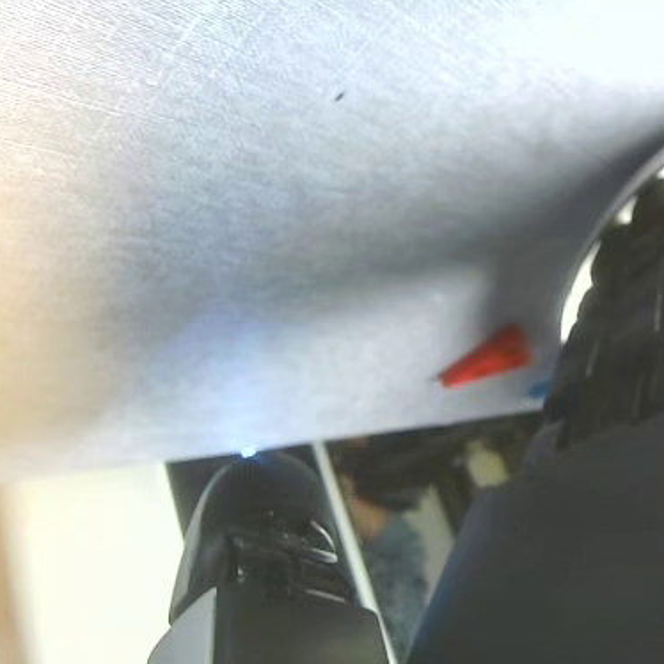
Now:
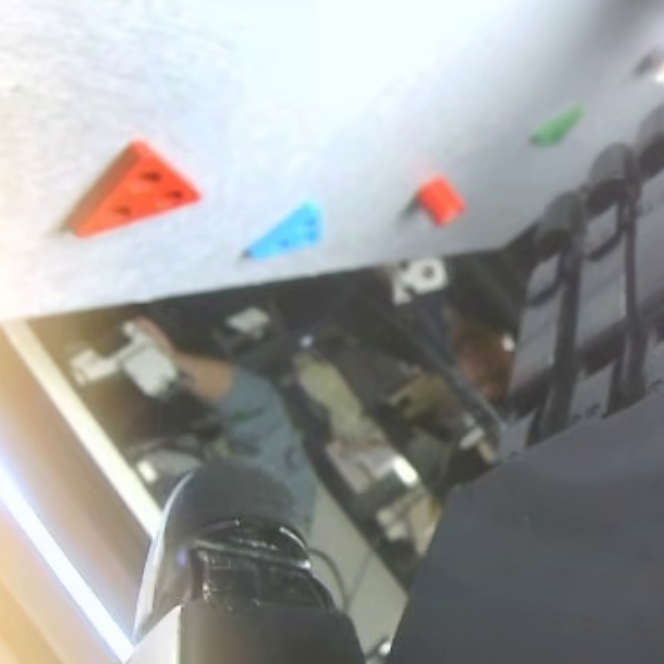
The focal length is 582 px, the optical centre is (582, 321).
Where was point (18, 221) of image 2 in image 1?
[414, 373]
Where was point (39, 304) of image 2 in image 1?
[386, 424]
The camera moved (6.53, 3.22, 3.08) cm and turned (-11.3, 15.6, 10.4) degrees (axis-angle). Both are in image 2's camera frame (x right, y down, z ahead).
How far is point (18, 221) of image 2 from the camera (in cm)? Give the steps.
In image 1: (414, 373)
Lens distortion: too large to triangulate
Estimated depth ~ 22.0 cm
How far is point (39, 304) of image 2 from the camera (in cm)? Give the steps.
In image 1: (386, 424)
Lens distortion: too large to triangulate
Estimated depth ~ 27.5 cm
